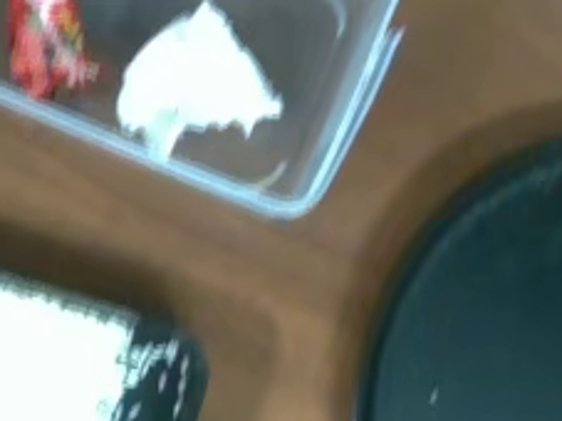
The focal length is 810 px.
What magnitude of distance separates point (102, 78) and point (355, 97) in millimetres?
167

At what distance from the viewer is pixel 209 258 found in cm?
47.2

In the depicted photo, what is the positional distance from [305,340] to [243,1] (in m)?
0.21

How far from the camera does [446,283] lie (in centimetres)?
47.9

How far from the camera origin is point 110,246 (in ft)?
1.53

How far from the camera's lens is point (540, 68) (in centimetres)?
51.3

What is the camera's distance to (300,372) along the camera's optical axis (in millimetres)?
467

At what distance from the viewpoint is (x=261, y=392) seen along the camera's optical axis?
46.3 centimetres

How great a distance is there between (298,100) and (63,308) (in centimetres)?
18.4

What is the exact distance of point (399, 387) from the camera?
0.47 metres

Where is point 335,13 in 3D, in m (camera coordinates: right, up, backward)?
(0.034, 0.124, -0.502)

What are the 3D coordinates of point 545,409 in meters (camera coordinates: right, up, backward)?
(0.157, -0.118, -0.475)

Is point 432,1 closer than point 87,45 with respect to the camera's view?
No

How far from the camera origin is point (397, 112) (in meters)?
0.50

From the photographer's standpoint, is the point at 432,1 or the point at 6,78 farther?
the point at 432,1

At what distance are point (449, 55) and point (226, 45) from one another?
0.15m

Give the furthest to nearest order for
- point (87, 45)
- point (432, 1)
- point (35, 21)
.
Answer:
point (432, 1) > point (87, 45) > point (35, 21)
